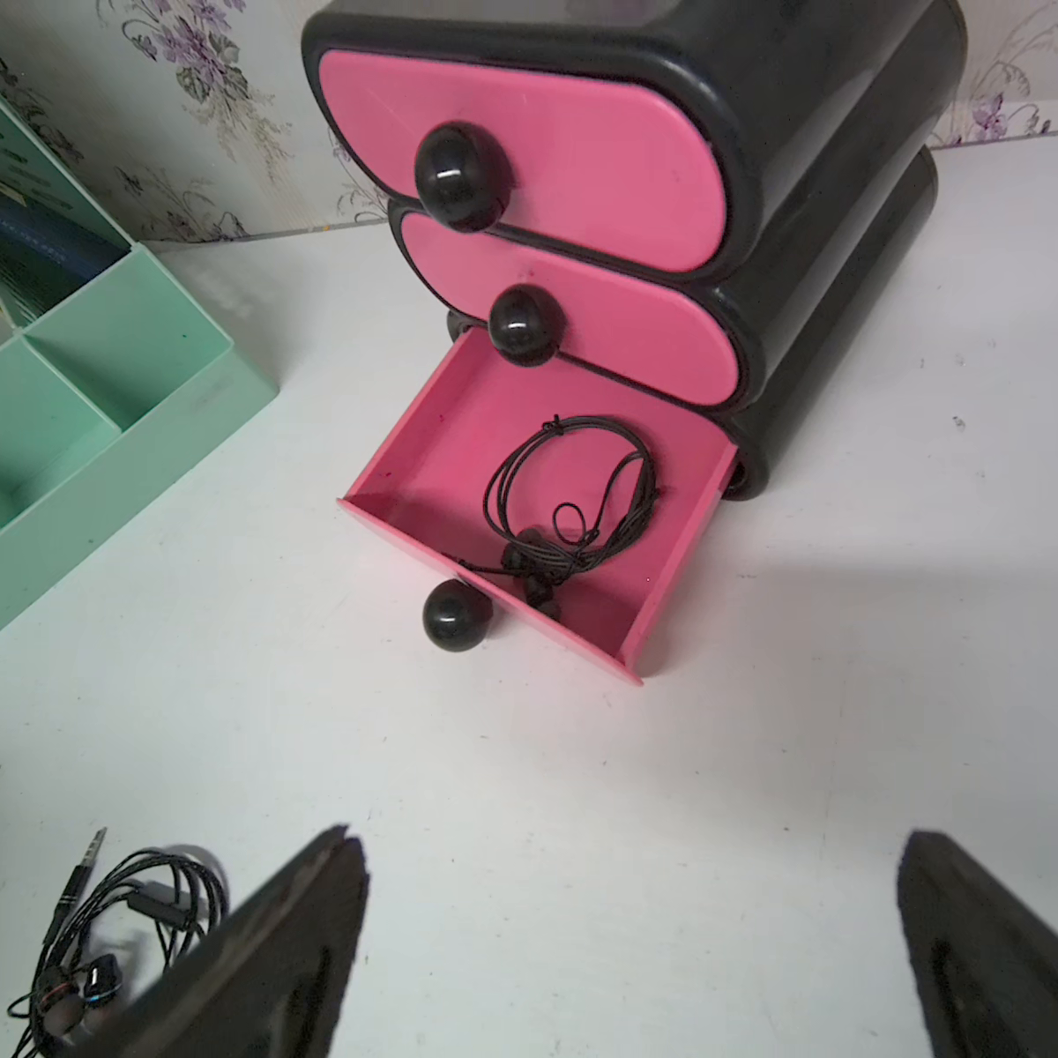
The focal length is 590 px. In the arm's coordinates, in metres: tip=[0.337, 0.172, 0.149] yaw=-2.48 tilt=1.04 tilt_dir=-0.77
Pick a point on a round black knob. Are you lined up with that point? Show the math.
Round black knob: pixel (464, 178)
Where the gripper would land, going straight down: (707, 900)
Offset right in the image ≈ -0.048 m
Offset up in the image ≈ 0.176 m
Image right, in the arm's axes = (cos(yaw), sin(yaw)) = (cos(-2.48), sin(-2.48)) = (-0.789, -0.614)
Image up, in the arm's axes = (-sin(yaw), cos(yaw)) = (0.614, -0.789)
Move = offset right × image right + offset up × image up = -0.048 × (-0.789, -0.614) + 0.176 × (0.614, -0.789) = (0.146, -0.109) m
Goal = tip + move = (0.337, 0.172) + (0.146, -0.109) = (0.483, 0.063) m
Length of the move = √(0.146² + (-0.109)²) = 0.182 m
Lined up (within 0.02 m)? 0.182 ≥ 0.02, so no
